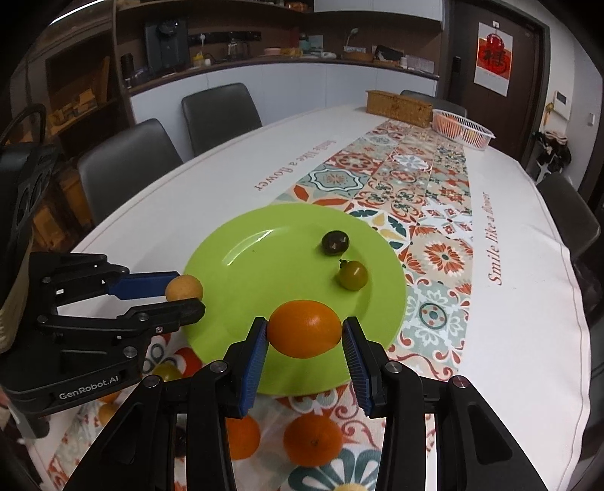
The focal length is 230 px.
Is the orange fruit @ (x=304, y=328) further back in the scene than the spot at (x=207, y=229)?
no
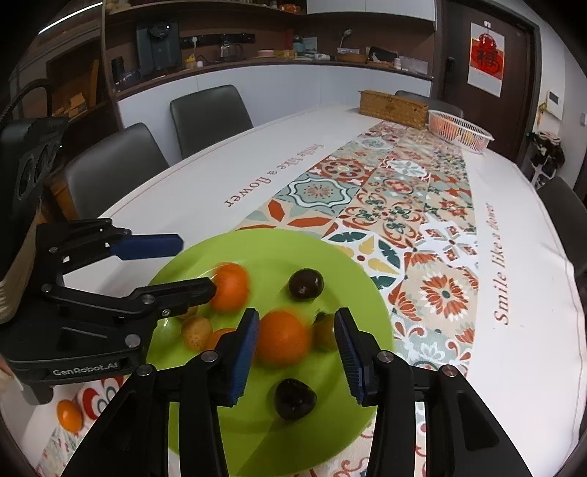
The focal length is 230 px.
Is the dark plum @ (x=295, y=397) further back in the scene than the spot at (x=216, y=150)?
no
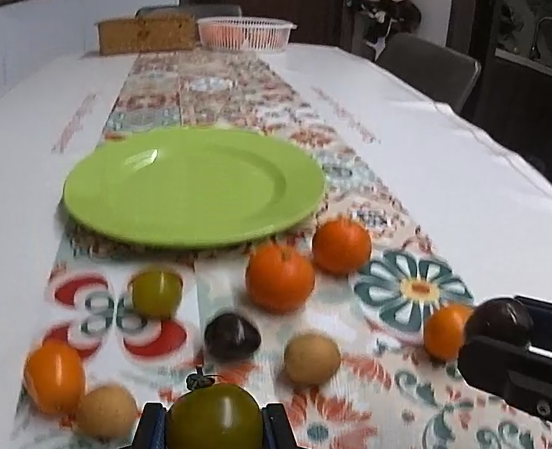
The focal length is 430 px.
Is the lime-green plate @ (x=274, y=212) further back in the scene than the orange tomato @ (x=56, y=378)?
yes
